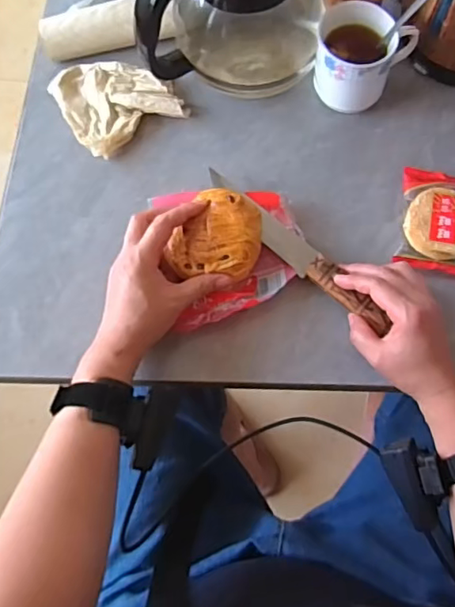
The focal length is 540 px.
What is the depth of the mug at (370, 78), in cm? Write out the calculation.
Opposite edges: (359, 1), (359, 114)
Physical size ≈ 11.9 cm
Size in pixels = 114 − 1 = 113 px
Depth = focal length × physical size ÷ size in pixels = 540 × 11.9 ÷ 113 = 56.9 cm
